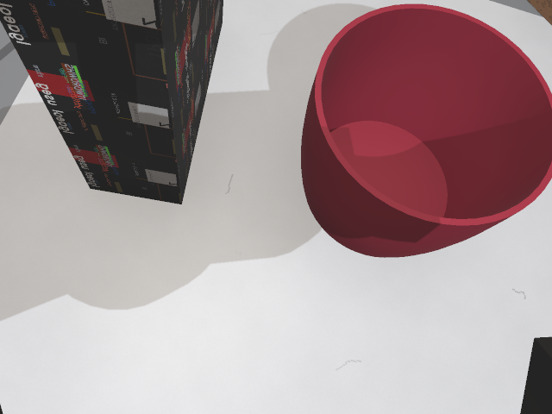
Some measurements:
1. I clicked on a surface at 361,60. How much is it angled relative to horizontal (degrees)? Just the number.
85
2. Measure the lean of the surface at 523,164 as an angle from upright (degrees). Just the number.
3
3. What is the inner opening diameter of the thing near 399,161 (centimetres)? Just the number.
9.7
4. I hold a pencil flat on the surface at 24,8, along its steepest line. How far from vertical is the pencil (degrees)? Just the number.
0
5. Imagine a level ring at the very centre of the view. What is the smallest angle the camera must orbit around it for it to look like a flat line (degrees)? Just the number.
67
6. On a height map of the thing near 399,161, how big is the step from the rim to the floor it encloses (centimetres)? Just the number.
7.7
